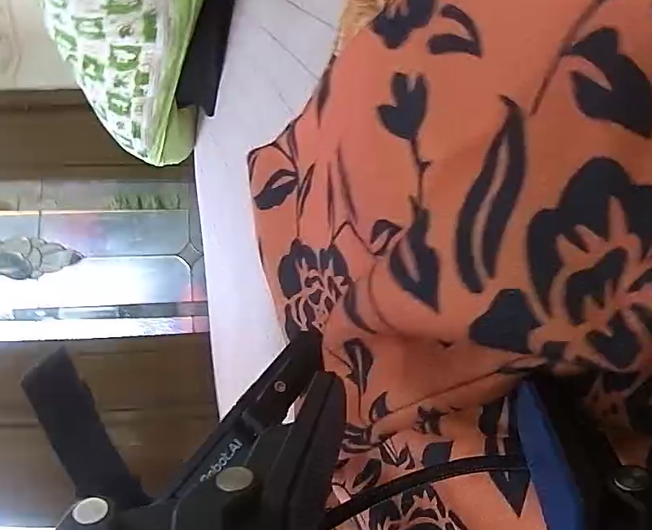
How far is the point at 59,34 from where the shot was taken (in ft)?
1.52

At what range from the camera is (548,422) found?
0.09 m

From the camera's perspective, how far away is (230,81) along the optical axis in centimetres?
52.6

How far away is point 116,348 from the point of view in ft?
3.39

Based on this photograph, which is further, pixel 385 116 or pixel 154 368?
pixel 154 368

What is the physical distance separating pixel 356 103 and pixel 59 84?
1216mm

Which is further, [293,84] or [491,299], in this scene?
[293,84]

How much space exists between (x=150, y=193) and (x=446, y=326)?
113.9cm

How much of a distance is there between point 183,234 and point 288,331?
0.96 metres

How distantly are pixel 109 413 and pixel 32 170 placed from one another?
584 mm

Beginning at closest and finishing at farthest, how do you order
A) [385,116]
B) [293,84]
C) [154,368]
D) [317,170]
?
1. [385,116]
2. [317,170]
3. [293,84]
4. [154,368]

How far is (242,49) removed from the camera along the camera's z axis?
1.564ft

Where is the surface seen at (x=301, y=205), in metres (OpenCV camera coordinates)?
(-0.012, -0.028, 0.240)

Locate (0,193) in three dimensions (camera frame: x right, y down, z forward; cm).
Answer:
(-79.2, -15.8, 100.8)

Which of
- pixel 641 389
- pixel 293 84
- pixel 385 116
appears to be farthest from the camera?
pixel 293 84

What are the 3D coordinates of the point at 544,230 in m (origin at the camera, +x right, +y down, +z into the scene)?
(0.043, -0.007, 0.091)

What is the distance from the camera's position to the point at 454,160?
12.6cm

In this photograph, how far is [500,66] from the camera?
0.11 metres

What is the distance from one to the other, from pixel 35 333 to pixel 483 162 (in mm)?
1132

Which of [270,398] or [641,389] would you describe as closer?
[641,389]

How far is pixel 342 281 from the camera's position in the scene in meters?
0.21

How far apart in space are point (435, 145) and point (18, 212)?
1176mm

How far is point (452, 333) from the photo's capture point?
115 millimetres
